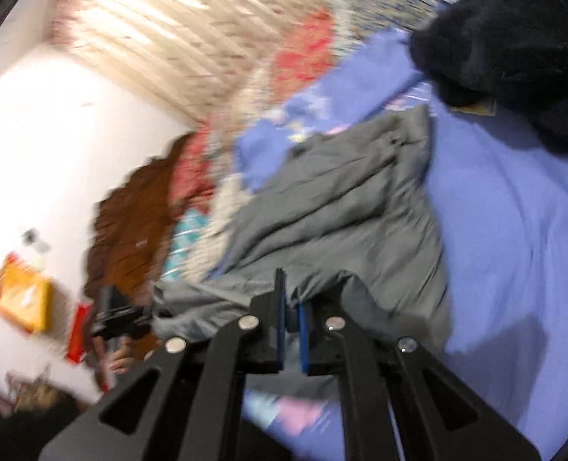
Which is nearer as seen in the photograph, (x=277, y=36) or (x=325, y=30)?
(x=325, y=30)

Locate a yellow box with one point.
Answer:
[22,299]

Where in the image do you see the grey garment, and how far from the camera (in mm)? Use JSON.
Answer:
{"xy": [342, 211], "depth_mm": 273}

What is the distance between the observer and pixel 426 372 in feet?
0.173

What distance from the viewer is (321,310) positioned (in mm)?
90

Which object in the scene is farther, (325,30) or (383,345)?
(325,30)

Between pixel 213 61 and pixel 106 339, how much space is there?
4.611 feet

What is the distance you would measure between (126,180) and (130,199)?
12.5 centimetres

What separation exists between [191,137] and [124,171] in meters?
0.557

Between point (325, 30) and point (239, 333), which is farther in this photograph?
point (325, 30)

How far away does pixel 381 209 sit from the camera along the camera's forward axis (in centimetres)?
24.5

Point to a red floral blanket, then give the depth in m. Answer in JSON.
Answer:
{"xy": [304, 55], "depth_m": 0.491}

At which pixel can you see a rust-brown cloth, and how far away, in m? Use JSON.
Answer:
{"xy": [134, 218], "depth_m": 1.119}

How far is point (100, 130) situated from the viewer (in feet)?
3.494

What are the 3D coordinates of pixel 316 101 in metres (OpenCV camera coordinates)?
(0.076, -0.303, 0.483)

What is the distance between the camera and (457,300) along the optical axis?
151mm

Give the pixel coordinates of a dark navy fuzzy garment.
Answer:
(512, 48)

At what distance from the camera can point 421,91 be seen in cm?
29.0

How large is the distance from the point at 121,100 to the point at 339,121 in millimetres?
1656

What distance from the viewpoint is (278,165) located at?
1.974 ft

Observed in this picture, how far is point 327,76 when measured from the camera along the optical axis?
43.5cm

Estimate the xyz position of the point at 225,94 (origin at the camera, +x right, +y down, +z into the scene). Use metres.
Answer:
(-0.372, -0.855, 1.256)
